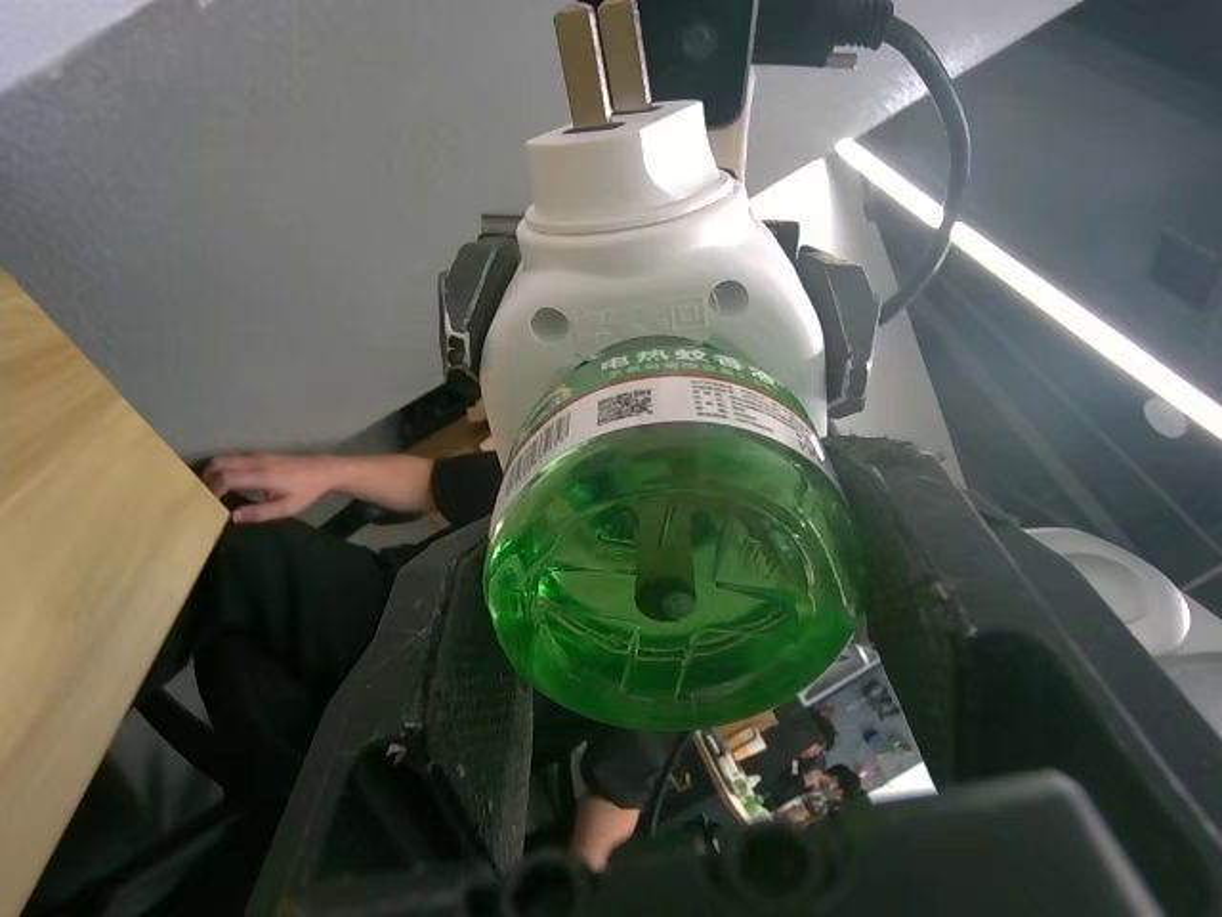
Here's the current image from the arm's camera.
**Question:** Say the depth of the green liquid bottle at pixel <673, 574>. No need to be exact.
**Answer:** 8 cm.

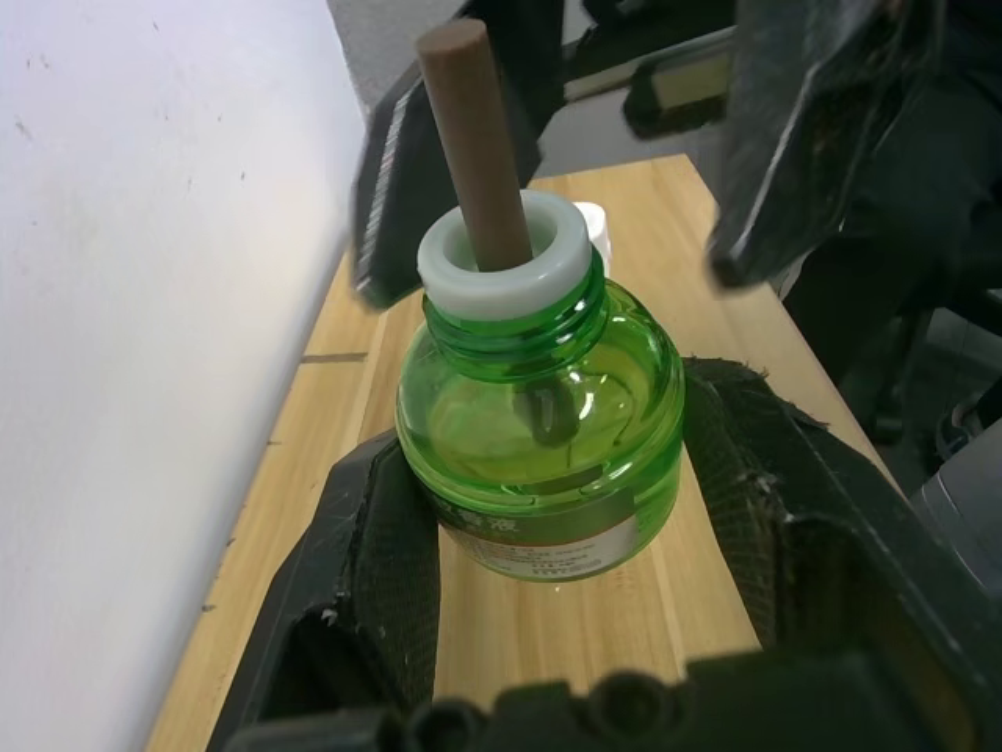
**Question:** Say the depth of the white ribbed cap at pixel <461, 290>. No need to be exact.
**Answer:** 7 cm.

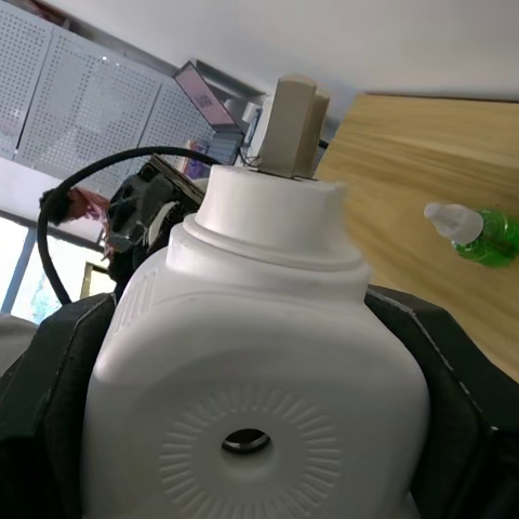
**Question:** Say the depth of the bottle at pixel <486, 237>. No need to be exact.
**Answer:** 32 cm.

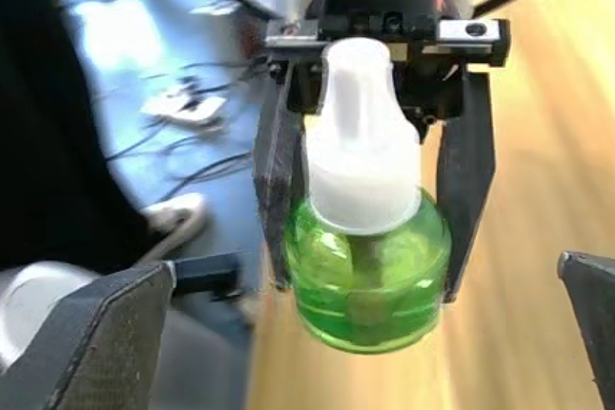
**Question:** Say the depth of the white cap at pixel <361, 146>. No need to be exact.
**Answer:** 12 cm.

